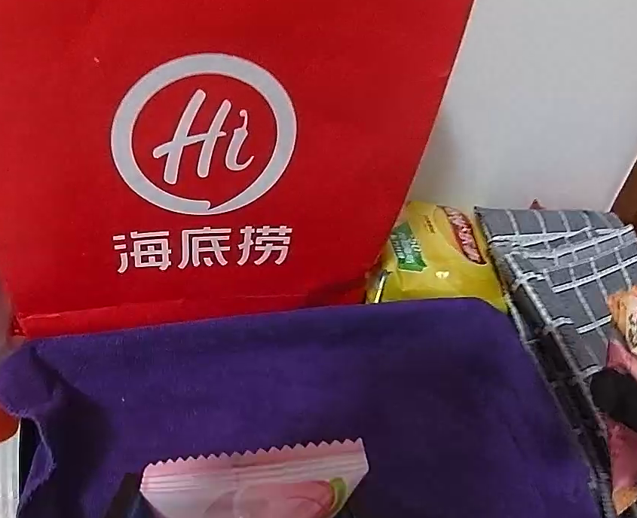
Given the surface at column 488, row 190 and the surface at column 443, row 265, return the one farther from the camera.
The surface at column 488, row 190 is further.
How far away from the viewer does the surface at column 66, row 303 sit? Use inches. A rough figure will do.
I'd say 9 inches.
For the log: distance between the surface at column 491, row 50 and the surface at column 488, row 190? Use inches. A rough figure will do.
That's roughly 6 inches.
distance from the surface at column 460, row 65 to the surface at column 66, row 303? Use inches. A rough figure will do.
They're about 14 inches apart.
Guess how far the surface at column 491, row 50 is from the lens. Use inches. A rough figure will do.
14 inches.
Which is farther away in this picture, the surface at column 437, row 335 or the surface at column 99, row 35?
The surface at column 437, row 335 is more distant.
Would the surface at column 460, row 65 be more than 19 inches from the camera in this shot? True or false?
False
